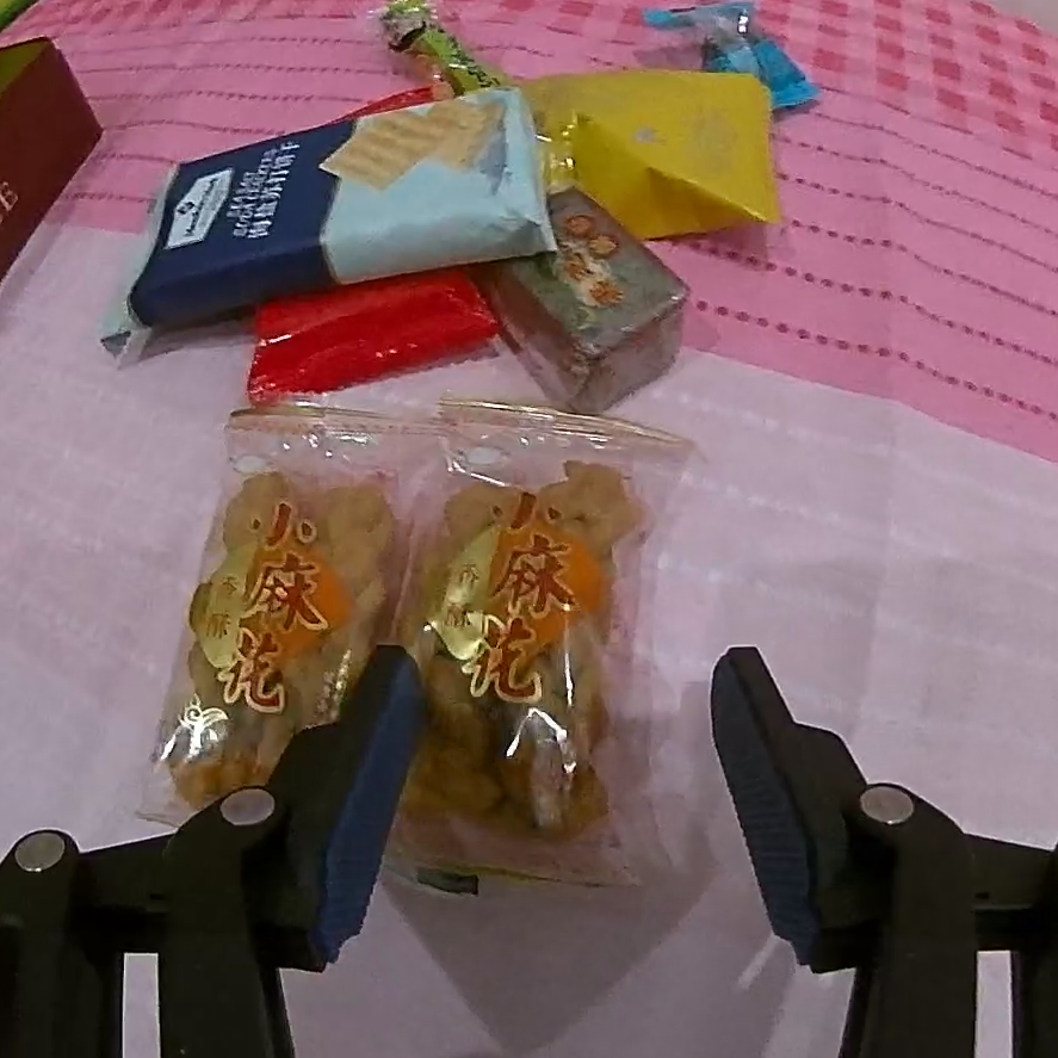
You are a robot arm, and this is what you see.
<question>Suppose the frame were flipped horizontally; would the yellow pouch then be rightward of the red packet located at column 377, row 341?</question>
<answer>No</answer>
<question>If a cloth is pulled across the picture starting from the left edge, which gets covered first: the red packet located at column 377, row 341 or the yellow pouch?</question>
<answer>The red packet</answer>
